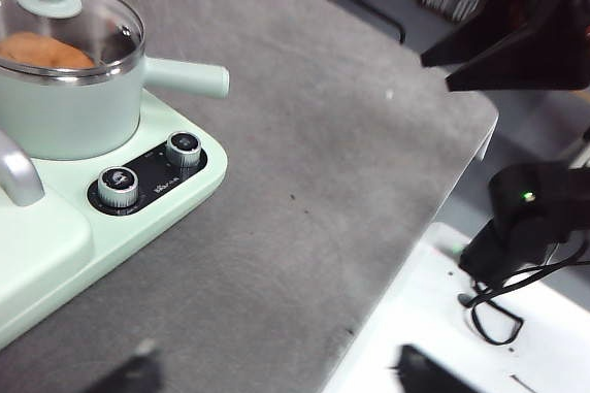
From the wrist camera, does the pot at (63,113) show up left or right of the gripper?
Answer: left
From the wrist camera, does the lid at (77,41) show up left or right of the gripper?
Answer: left
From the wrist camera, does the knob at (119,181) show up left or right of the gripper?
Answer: left
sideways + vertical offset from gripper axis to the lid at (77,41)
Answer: left by 6.8 inches, then up by 3.8 inches
